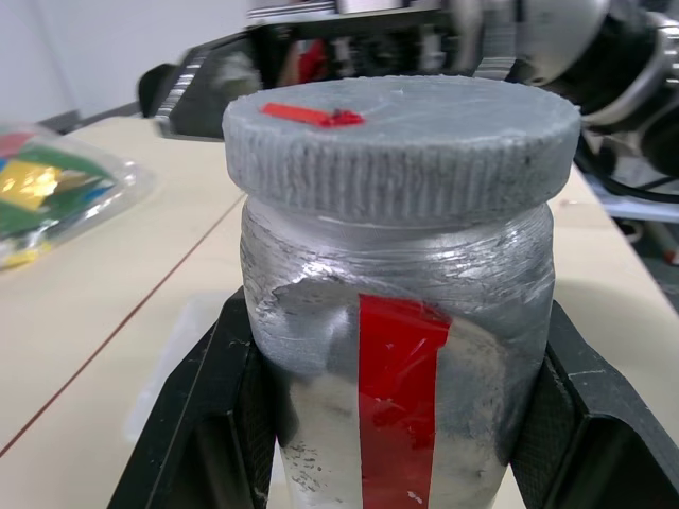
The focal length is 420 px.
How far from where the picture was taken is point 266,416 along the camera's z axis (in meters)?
0.073

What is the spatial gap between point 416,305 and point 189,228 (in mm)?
369

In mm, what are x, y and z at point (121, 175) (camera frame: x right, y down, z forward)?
(-216, -80, 416)

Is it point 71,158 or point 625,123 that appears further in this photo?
point 71,158

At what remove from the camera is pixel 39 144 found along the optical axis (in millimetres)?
387

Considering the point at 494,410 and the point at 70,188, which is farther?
the point at 70,188

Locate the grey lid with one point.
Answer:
(404, 133)

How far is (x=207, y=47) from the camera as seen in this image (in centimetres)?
10.8

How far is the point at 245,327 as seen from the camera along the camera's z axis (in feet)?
0.233

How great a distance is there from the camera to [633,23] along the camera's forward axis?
20.3 cm

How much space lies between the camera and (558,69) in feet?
0.686

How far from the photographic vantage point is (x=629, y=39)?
0.205 metres

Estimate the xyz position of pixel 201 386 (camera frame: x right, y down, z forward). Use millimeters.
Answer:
(-20, 19, 61)

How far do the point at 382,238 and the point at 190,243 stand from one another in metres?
0.344

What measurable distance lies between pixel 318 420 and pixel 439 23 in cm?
11.9

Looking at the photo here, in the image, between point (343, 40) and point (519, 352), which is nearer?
point (519, 352)

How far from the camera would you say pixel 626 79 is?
0.217 meters

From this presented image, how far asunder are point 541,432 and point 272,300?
47mm
